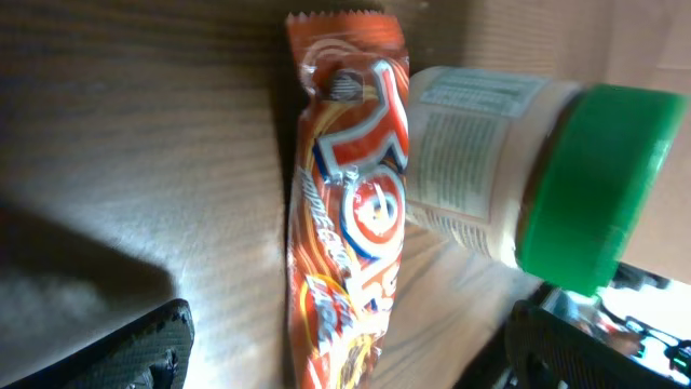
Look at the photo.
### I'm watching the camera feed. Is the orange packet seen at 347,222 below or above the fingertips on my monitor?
Above

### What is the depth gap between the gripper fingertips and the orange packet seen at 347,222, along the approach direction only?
~1.8 cm

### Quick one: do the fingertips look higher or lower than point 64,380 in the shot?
Higher

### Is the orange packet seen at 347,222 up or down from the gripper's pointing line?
Up

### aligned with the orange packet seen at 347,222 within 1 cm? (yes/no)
No

